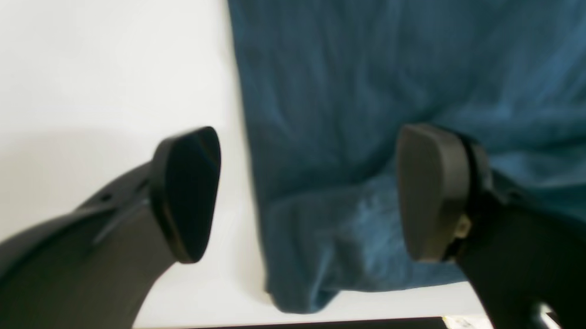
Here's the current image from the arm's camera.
(1) I want to know how far pixel column 114, row 70 is from the camera. Report lengths in inches.
Solution: Around 6.5 in.
(2) Roughly how far is pixel column 283, row 33 from pixel column 326, row 309 in the actual scene (inches)?
Solution: Around 6.3 in.
(3) Which has the larger depth value, pixel column 283, row 33 or pixel column 326, row 309?
Solution: Pixel column 326, row 309.
(4) What distance is pixel column 315, row 81 from the camera at (inches)?
Solution: Around 6.1 in.
(5) For this image, determine the depth of pixel column 498, row 85. Report lengths in inches.
Solution: Around 5.8 in.
(6) What distance separates pixel column 59, row 61 from the camera (inches)?
Solution: Around 6.6 in.
